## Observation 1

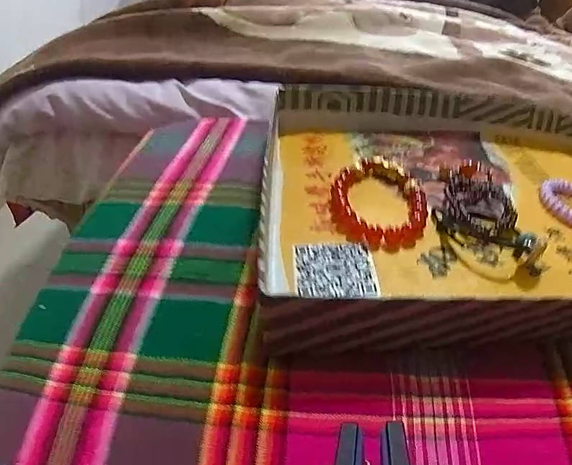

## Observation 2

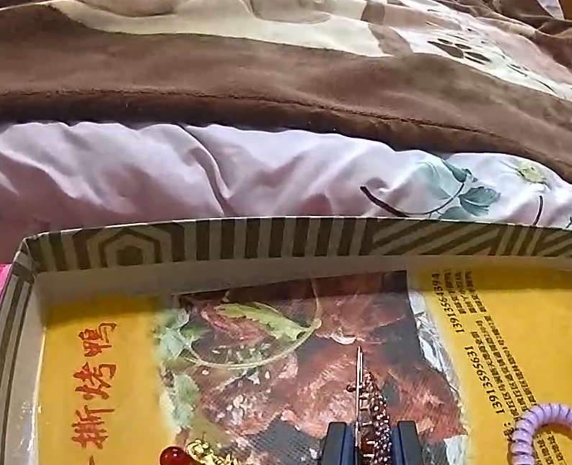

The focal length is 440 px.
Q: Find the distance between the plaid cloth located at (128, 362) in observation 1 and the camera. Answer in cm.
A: 17.5cm
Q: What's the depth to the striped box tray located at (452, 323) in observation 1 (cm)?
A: 16.1cm
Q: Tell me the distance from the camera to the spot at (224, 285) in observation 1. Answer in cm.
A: 21.1cm
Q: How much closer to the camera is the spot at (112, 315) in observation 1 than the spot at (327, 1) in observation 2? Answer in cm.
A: 62.7cm
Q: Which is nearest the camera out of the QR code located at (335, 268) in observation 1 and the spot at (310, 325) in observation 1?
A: The spot at (310, 325) in observation 1
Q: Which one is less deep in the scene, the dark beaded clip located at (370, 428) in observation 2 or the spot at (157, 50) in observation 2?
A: The dark beaded clip located at (370, 428) in observation 2
